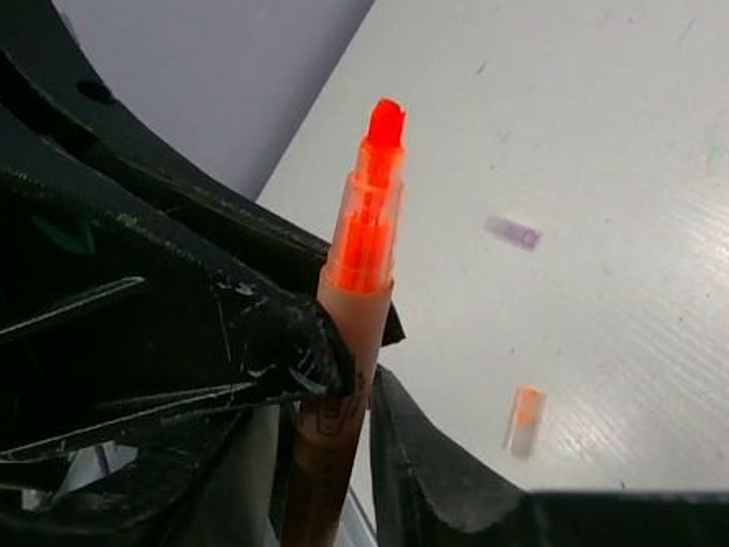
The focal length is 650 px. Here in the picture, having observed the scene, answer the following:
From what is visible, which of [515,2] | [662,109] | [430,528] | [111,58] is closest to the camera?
[430,528]

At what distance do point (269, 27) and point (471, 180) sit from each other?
32.3 cm

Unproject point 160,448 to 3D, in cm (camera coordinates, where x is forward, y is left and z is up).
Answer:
(9.6, 3.1, -2.7)

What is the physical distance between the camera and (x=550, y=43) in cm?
48.1

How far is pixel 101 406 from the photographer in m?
0.12

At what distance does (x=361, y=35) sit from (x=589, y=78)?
31.7cm

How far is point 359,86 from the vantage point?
0.66 meters

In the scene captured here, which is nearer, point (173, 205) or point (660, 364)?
point (173, 205)

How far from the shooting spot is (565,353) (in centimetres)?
38.8

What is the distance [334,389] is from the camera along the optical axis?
96mm

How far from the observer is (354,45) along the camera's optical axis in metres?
0.70

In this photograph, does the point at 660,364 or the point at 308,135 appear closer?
the point at 660,364

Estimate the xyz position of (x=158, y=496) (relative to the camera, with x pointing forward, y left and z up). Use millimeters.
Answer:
(76, 25, -27)

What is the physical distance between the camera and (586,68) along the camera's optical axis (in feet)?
1.47

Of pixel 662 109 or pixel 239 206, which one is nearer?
pixel 239 206

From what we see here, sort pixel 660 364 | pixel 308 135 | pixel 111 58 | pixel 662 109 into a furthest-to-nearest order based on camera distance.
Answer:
pixel 308 135, pixel 111 58, pixel 662 109, pixel 660 364

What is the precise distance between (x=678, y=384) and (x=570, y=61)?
0.795 ft

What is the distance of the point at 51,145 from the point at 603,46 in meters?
0.42

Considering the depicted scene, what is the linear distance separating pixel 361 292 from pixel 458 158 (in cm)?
44.1

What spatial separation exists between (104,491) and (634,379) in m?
0.33

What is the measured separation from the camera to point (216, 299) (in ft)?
0.33

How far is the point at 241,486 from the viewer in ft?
0.34

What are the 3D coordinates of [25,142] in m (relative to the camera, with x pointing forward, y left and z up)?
(0.110, 0.059, 0.023)
